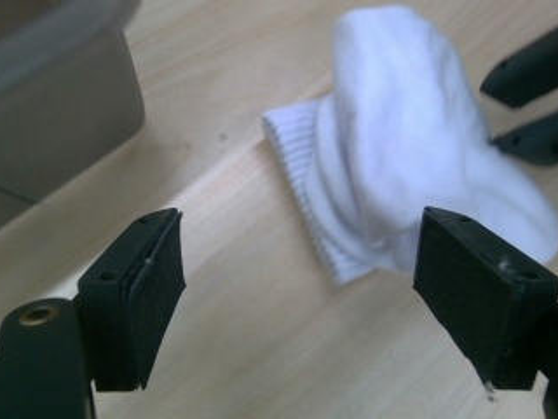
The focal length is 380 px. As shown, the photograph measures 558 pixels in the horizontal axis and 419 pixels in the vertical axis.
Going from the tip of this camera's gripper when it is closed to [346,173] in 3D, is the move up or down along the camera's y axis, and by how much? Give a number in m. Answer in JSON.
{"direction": "up", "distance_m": 0.019}

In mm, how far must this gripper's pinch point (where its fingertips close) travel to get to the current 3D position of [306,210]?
38

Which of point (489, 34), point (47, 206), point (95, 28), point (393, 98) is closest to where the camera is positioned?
point (95, 28)

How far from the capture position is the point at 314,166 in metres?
0.137

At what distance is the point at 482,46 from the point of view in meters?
0.195

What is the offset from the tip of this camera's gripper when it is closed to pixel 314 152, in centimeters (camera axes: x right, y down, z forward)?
(0.8, -2.8, 2.4)

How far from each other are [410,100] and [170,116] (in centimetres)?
9.6

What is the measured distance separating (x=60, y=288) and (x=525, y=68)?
0.633 ft

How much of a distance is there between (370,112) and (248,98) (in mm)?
71

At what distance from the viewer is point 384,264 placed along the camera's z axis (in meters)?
0.131

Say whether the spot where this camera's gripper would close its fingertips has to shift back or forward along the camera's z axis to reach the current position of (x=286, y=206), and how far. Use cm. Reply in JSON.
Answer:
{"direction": "forward", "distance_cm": 4.4}

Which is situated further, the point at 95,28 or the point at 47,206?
the point at 47,206

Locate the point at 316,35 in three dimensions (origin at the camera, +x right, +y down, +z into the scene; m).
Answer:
(0.018, -0.082, 0.179)

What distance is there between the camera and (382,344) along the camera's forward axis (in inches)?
6.01

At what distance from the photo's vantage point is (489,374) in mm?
70

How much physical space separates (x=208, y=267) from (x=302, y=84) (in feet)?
0.300

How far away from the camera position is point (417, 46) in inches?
4.63

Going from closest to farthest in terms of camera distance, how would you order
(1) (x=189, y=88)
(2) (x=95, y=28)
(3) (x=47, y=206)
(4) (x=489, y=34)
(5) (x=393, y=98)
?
(2) (x=95, y=28)
(5) (x=393, y=98)
(3) (x=47, y=206)
(1) (x=189, y=88)
(4) (x=489, y=34)

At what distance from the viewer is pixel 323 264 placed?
15.5 centimetres

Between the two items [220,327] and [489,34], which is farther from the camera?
[489,34]

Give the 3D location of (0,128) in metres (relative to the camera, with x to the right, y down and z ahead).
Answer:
(-0.071, -0.021, 0.093)

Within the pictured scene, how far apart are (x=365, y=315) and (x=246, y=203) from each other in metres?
0.066

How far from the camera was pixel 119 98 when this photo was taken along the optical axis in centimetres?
12.2

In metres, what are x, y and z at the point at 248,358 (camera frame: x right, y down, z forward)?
(-0.012, 0.056, 0.143)

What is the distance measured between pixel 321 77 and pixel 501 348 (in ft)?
0.453

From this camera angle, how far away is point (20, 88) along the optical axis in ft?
0.245

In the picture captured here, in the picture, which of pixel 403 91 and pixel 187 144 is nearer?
pixel 403 91
